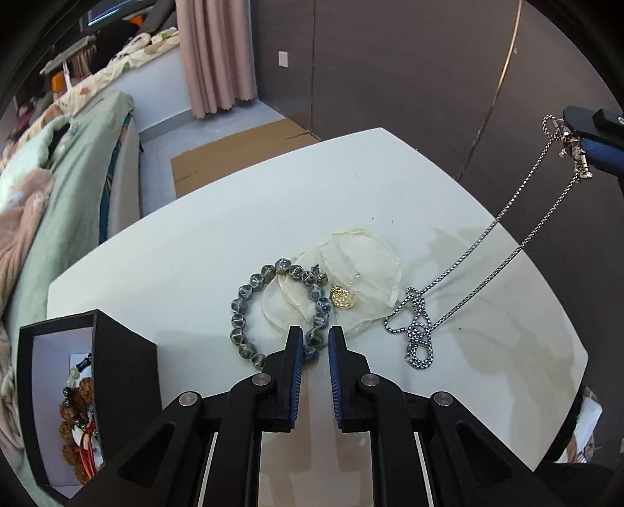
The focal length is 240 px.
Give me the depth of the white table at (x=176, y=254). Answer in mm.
164 mm
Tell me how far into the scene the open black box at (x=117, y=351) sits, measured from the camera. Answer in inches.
3.4 in
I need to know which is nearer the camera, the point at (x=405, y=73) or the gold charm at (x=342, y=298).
the gold charm at (x=342, y=298)
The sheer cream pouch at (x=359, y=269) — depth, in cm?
15.7 cm
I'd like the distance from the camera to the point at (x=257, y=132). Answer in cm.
108.1 cm
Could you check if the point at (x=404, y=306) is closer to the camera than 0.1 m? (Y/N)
N
